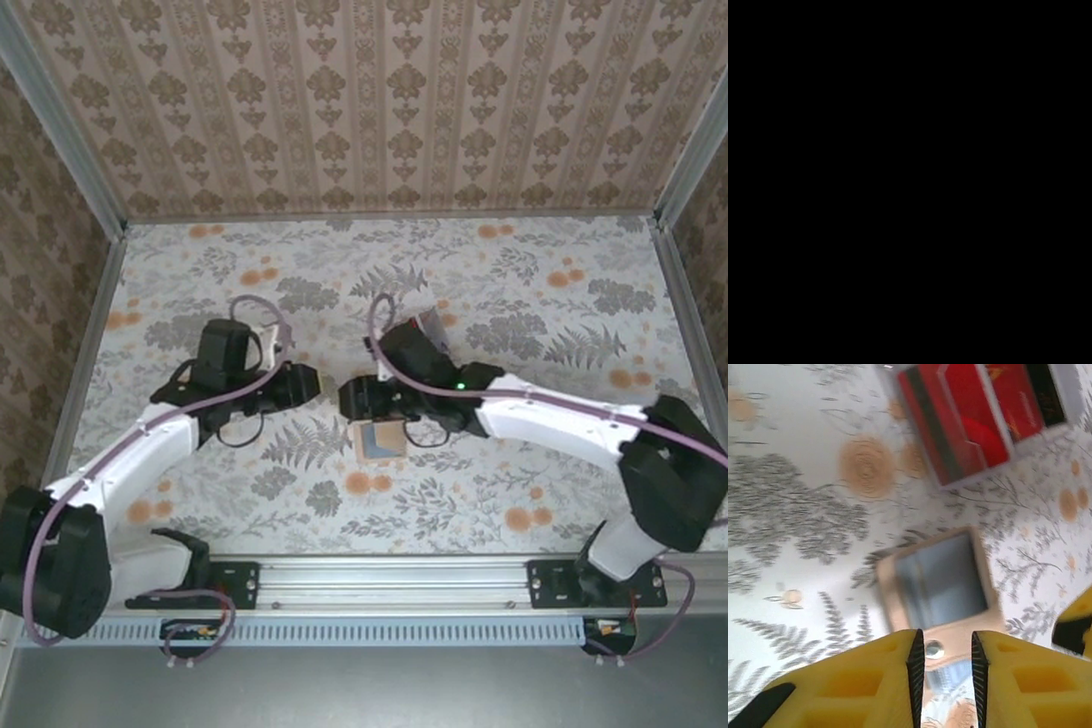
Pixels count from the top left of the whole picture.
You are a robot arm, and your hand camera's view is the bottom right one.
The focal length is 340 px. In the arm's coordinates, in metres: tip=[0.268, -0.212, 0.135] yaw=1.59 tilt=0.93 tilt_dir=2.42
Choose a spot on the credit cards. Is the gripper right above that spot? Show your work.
Credit cards: pixel (971, 397)
Where the gripper would land: (799, 616)
Offset right in the picture ~ 0.087 m
Offset up in the picture ~ 0.141 m
Picture right, in the arm's axes = (cos(yaw), sin(yaw)) = (cos(1.59), sin(1.59)) = (-0.019, 1.000)
Picture up, in the arm's axes = (-sin(yaw), cos(yaw)) = (-1.000, -0.019)
Move = offset right * picture right + offset up * picture up = 0.087 * (-0.019, 1.000) + 0.141 * (-1.000, -0.019) = (-0.143, 0.084) m
Goal = tip + move = (0.268, -0.212) + (-0.143, 0.084) = (0.125, -0.128) m
Distance to move = sqrt((-0.143)**2 + 0.084**2) = 0.166 m
Lined up (within 0.02 m)? 0.166 >= 0.02, so no
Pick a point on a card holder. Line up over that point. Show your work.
Card holder: pixel (939, 577)
Where the gripper would land: (799, 616)
Offset right in the picture ~ 0.076 m
Offset up in the picture ~ 0.021 m
Picture right, in the arm's axes = (cos(yaw), sin(yaw)) = (cos(1.59), sin(1.59)) = (-0.019, 1.000)
Picture up, in the arm's axes = (-sin(yaw), cos(yaw)) = (-1.000, -0.019)
Move = offset right * picture right + offset up * picture up = 0.076 * (-0.019, 1.000) + 0.021 * (-1.000, -0.019) = (-0.022, 0.076) m
Goal = tip + move = (0.268, -0.212) + (-0.022, 0.076) = (0.246, -0.136) m
Distance to move = sqrt((-0.022)**2 + 0.076**2) = 0.079 m
Lined up before the move (within 0.02 m)? 0.079 >= 0.02, so no
